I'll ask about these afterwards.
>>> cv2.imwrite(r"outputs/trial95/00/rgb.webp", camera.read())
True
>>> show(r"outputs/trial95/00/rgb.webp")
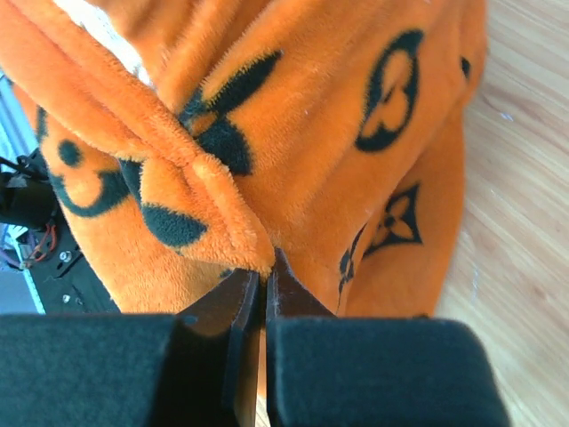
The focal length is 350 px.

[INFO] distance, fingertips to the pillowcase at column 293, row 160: 4 cm.
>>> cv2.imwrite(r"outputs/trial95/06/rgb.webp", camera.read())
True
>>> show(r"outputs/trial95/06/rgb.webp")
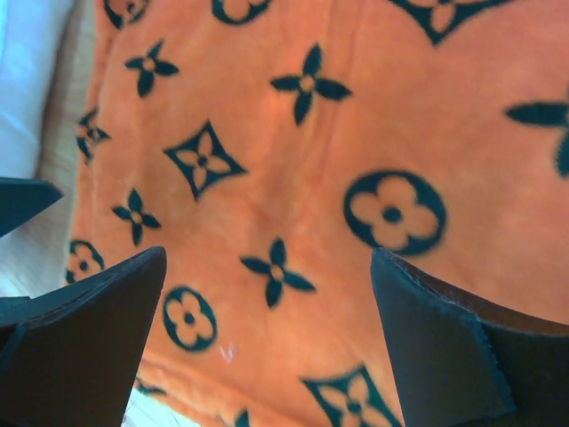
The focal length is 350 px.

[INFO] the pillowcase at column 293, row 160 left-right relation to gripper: Right.
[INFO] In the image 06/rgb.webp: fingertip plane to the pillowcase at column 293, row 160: 10 cm.
